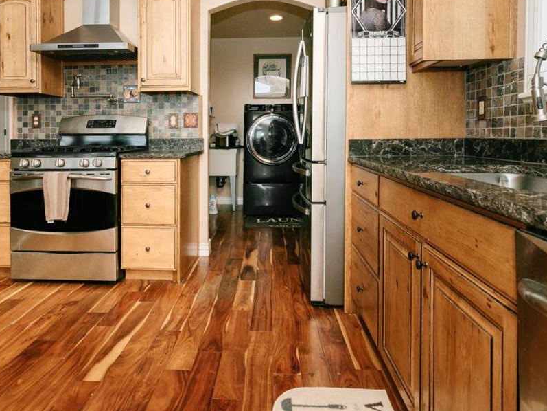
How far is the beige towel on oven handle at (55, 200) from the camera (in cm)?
263.1
